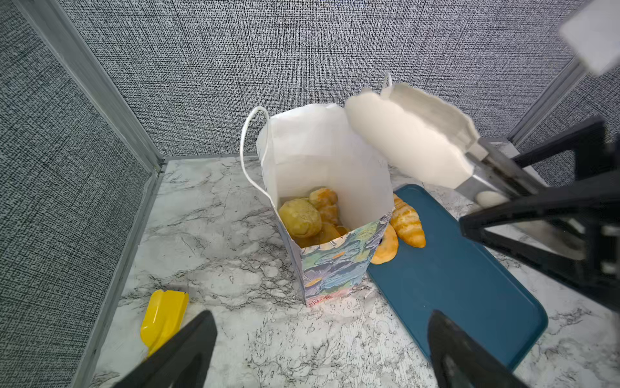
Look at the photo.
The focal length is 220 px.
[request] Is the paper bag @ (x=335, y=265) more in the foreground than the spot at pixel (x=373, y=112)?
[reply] no
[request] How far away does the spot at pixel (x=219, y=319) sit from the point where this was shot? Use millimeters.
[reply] 409
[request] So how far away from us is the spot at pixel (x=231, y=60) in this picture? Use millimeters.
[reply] 491
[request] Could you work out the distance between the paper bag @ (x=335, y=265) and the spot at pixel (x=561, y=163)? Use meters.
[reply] 0.828
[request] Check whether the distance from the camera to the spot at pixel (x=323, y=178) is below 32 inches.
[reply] yes
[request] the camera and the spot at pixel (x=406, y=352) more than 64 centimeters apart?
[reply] no
